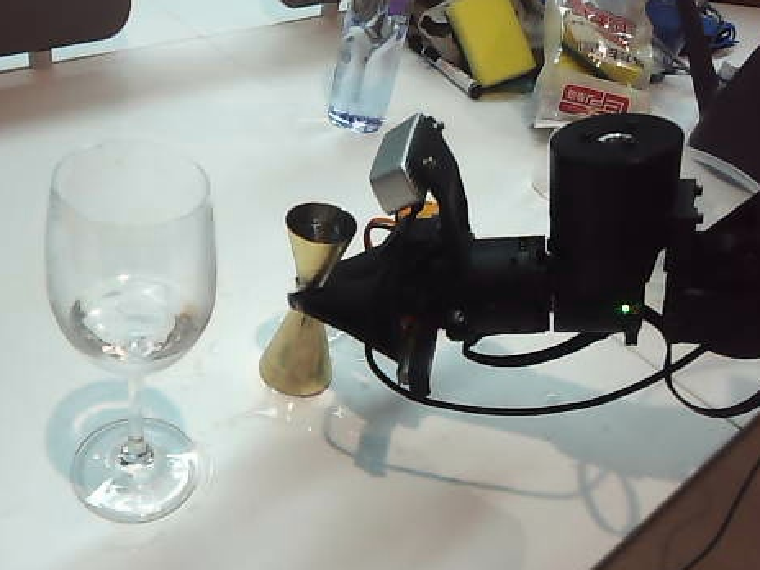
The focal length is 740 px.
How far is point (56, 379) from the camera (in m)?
0.485
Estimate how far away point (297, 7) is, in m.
0.943
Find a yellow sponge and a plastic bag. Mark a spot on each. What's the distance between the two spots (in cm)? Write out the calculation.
Yellow sponge: pixel (484, 18), depth: about 86.6 cm
Plastic bag: pixel (597, 72), depth: about 80.5 cm
Gap in the image plane: about 13.6 cm
Depth gap = 86.6 - 80.5 = 6.1 cm
Straight-line distance = sqrt(gap in the image plane^2 + depth gap^2) = sqrt(13.6^2 + 6.1^2) = 14.9 cm
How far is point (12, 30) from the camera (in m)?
0.712
